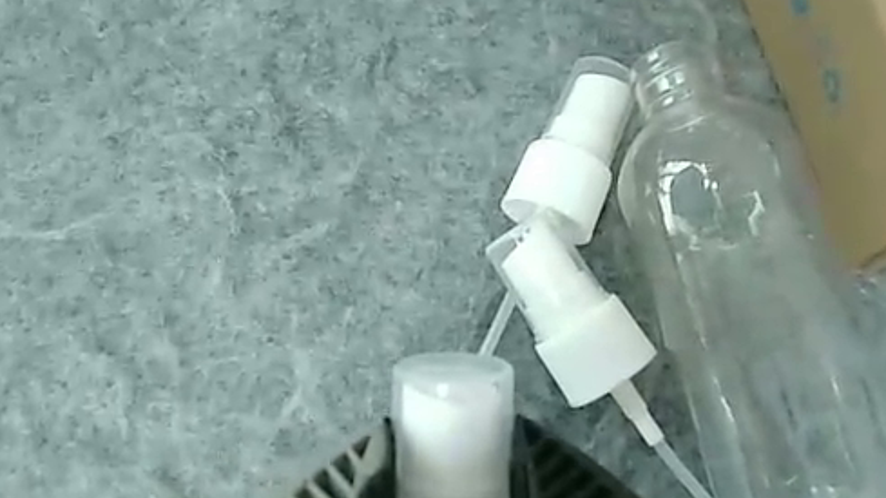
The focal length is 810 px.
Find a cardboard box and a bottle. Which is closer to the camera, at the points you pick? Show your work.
Cardboard box: at (865, 46), depth ≈ 16.9 cm
Bottle: at (808, 457), depth ≈ 19.2 cm
Compare the depths: 16.9 < 19.2
Answer: cardboard box
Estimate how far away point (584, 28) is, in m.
0.228
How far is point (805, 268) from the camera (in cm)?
20.4
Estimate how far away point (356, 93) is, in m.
0.225
